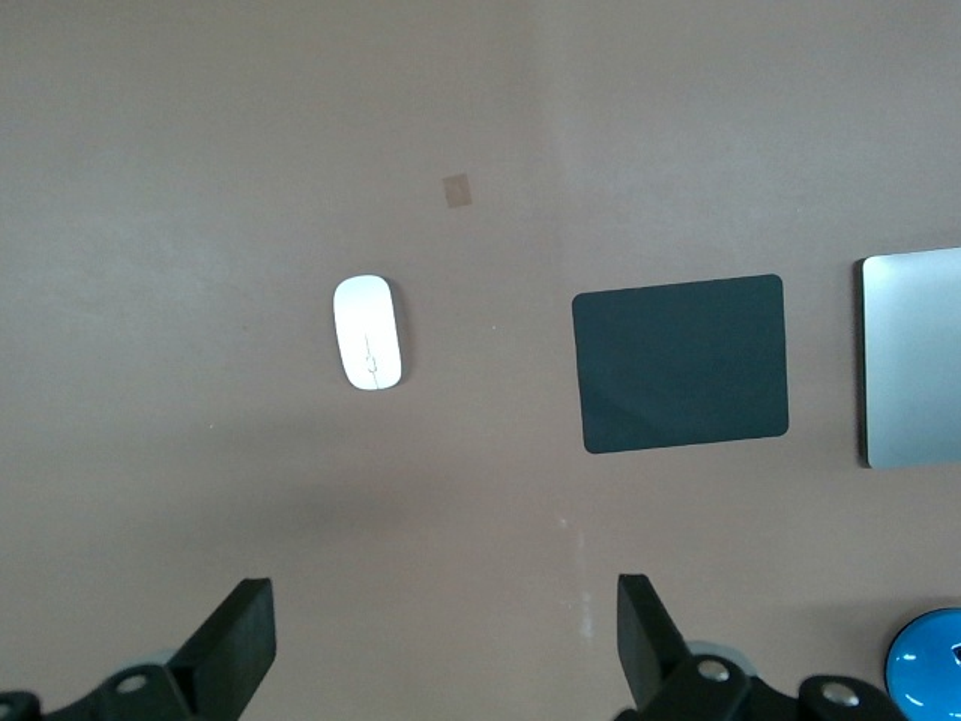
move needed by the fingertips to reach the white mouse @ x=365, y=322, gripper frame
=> 0.110 m left / 0.070 m up / 0.424 m forward
